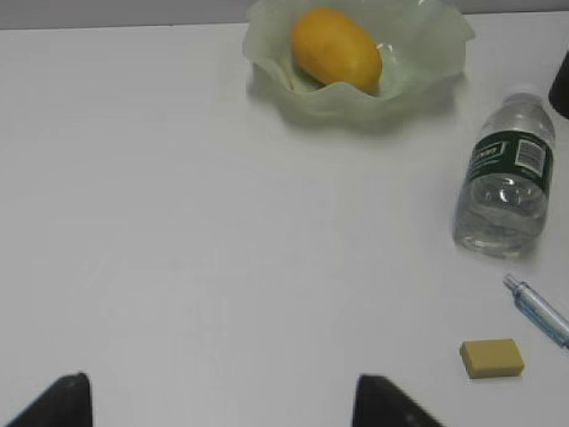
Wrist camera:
* **width (the small yellow block eraser):** 2.2 centimeters
* **estimated depth of the blue-and-white pen:** 41.0 centimeters
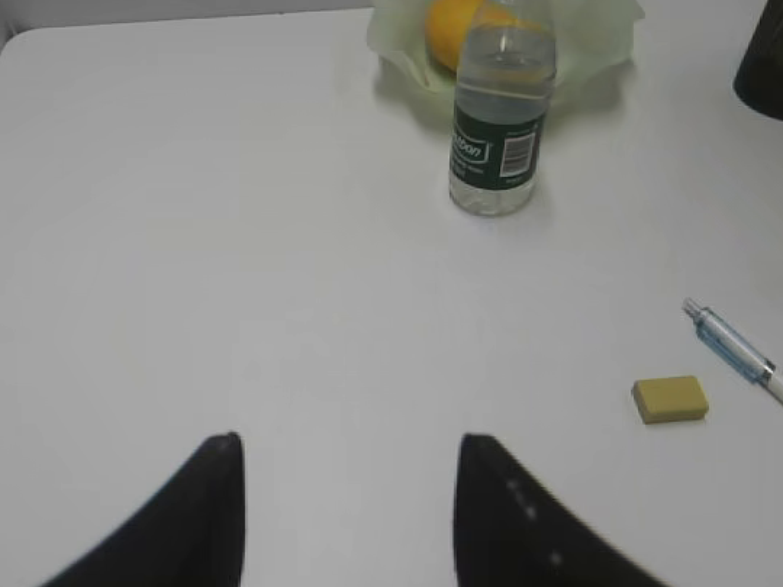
* **width (the yellow eraser):** 2.2 centimeters
* **estimated depth of the pen:** 40.9 centimeters
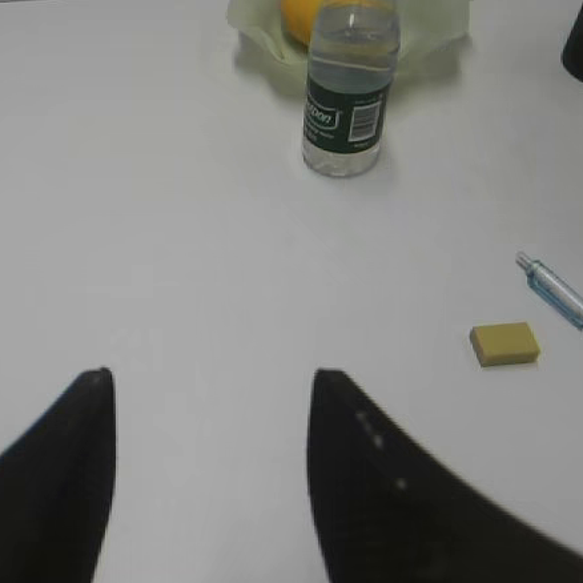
* **estimated depth of the bottle:** 41.9 centimeters
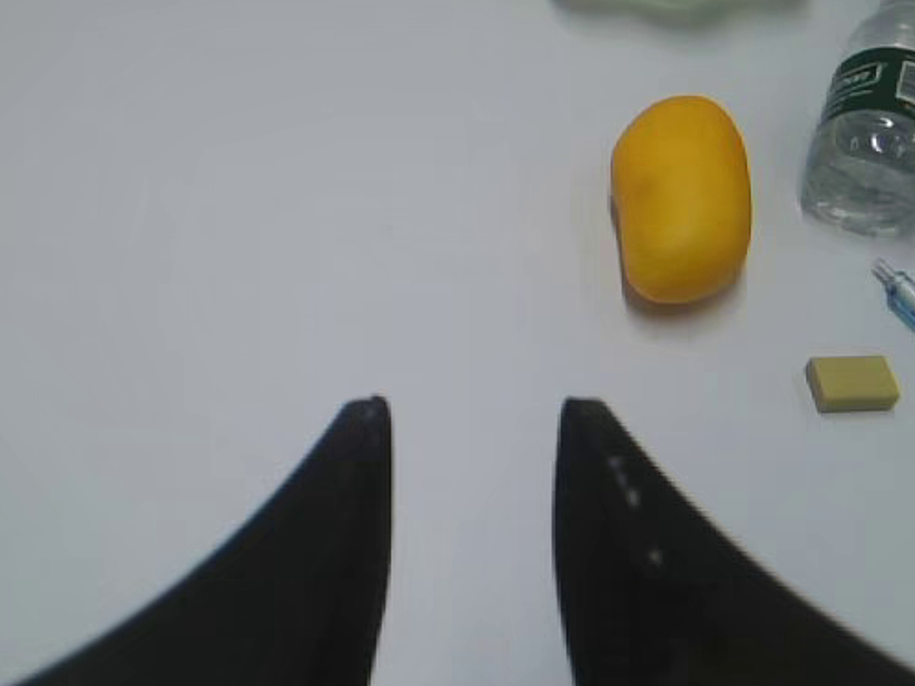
* **estimated depth of the fruit:** 41.2 centimeters
